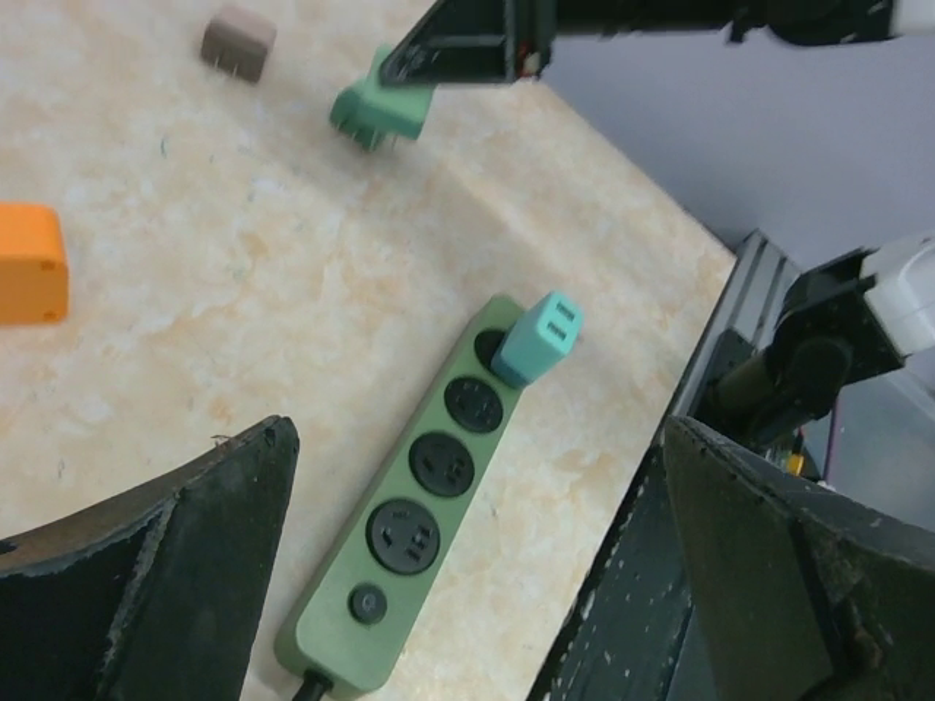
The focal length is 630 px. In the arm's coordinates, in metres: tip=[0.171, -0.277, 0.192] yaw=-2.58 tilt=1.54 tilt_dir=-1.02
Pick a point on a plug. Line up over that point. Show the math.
Plug: at (538, 342)
Going straight down, the gripper lands at: (313, 607)
Gap right in the image ≈ 0.088 m
Gap up in the image ≈ 0.138 m
Image right, in the arm's axes = (cos(yaw), sin(yaw)) = (cos(-2.58), sin(-2.58)) = (-0.846, -0.533)
Image up, in the arm's axes = (-sin(yaw), cos(yaw)) = (0.533, -0.846)
Move = gap right * image right + gap up * image up = 0.088 * (-0.846, -0.533) + 0.138 * (0.533, -0.846) = (-0.001, -0.164) m
Target = tip + move = (0.171, -0.277) + (-0.001, -0.164) = (0.170, -0.441) m
Length of the move = sqrt((-0.001)^2 + (-0.164)^2) = 0.164 m
Lined up before the move (within 0.02 m)? 0.164 >= 0.02, so no
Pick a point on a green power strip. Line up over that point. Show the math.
Green power strip: at (345, 631)
Going straight down, the gripper lands at: (313, 607)
Gap right in the image ≈ 0.015 m
Gap up in the image ≈ -0.008 m
Image right, in the arm's axes = (cos(yaw), sin(yaw)) = (cos(-2.58), sin(-2.58)) = (-0.846, -0.533)
Image up, in the arm's axes = (-sin(yaw), cos(yaw)) = (0.533, -0.846)
Move = gap right * image right + gap up * image up = 0.015 * (-0.846, -0.533) + (-0.008) * (0.533, -0.846) = (-0.017, -0.001) m
Target = tip + move = (0.171, -0.277) + (-0.017, -0.001) = (0.154, -0.278) m
Length of the move = sqrt((-0.017)^2 + (-0.001)^2) = 0.017 m
Lined up before the move (within 0.02 m)? 0.017 < 0.02, so yes
